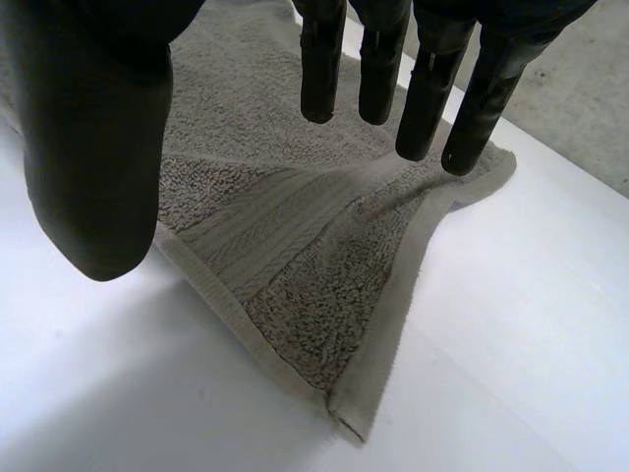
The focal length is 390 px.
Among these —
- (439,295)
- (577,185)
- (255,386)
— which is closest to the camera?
(255,386)

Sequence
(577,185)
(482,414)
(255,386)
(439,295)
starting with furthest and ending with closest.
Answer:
(577,185) → (439,295) → (482,414) → (255,386)

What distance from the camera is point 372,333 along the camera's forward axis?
6.93 inches

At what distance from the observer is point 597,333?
0.254 metres

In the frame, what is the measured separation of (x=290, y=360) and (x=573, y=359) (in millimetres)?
177

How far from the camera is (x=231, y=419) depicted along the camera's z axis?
0.416 ft

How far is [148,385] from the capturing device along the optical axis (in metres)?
0.124

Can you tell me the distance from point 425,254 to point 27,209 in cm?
20.4

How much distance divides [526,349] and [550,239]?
6.39 inches

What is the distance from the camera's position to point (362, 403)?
15.0cm

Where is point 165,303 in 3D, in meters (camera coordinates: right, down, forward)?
(-0.055, 0.027, 0.147)

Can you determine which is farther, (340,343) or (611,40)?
(611,40)

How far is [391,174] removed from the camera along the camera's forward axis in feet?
0.938

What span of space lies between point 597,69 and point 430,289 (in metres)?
0.526

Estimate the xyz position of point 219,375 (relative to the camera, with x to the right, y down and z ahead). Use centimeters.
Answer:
(-3.2, 5.0, 13.5)

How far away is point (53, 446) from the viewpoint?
0.105 metres

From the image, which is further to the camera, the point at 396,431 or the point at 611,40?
the point at 611,40

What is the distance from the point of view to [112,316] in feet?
0.447

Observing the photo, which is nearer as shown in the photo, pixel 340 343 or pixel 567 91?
pixel 340 343

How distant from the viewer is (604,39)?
0.519 meters

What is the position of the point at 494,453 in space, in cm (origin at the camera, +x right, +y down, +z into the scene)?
(7.5, 9.1, 15.7)

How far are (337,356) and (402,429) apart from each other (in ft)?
0.120
